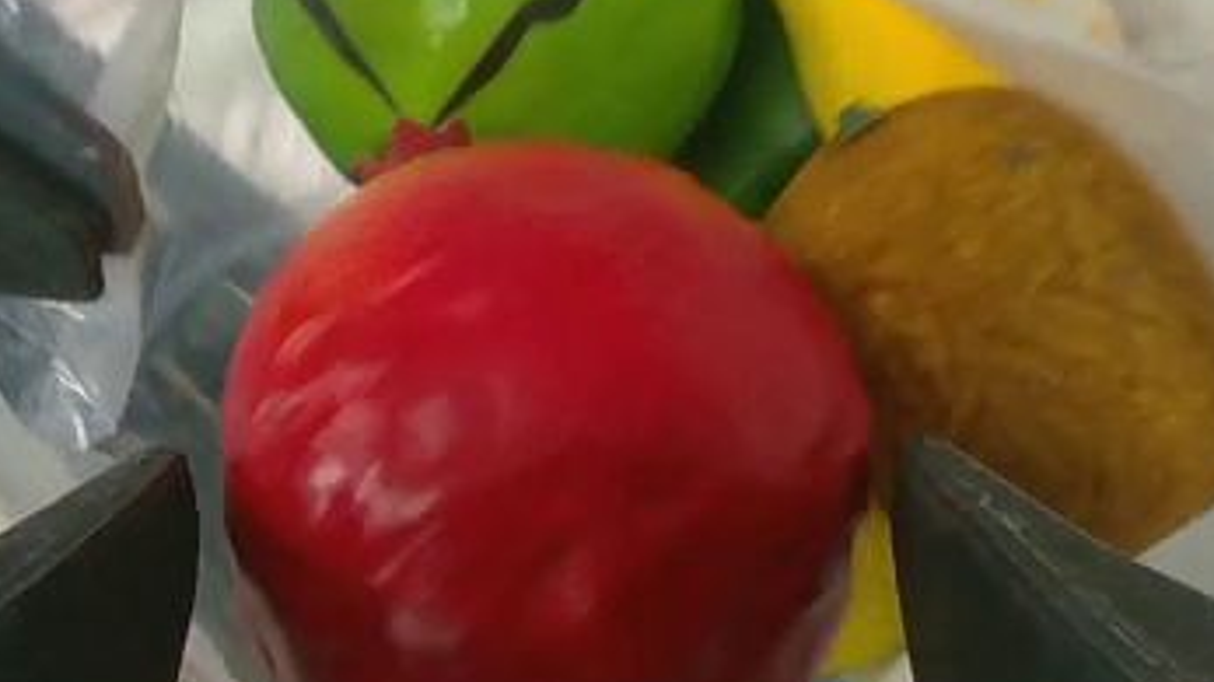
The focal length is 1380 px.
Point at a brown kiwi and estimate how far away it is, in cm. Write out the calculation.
Pixel: (1033, 313)
Opposite edges: (904, 107), (1161, 536)
Size in pixels = sqrt((1161 - 904)**2 + (536 - 107)**2) = 500 px
Actual size ~ 6.0 cm
Depth = focal length * actual size / size in pixels = 1380 * 6.0 / 500 = 16.6 cm
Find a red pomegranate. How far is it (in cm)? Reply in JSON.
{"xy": [544, 410], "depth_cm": 12.3}
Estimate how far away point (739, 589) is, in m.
0.13
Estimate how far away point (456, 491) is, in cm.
12.2
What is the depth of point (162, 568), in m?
0.14
